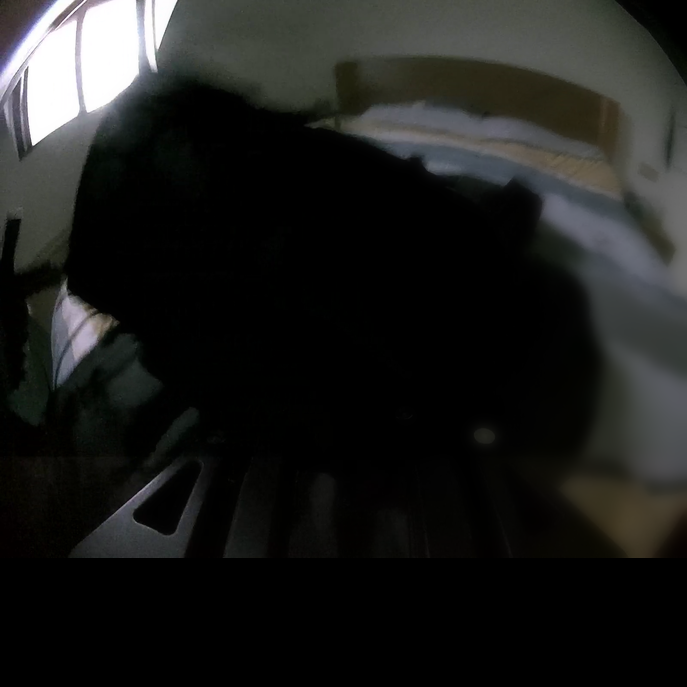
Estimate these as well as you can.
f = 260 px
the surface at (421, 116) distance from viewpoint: 46.8 in
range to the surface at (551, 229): 17.5 in
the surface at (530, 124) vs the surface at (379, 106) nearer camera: the surface at (530, 124)
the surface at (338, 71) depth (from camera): 55.8 in
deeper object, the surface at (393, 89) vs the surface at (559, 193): the surface at (393, 89)
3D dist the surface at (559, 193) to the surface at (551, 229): 14.1 in
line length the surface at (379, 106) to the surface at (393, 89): 7.9 in
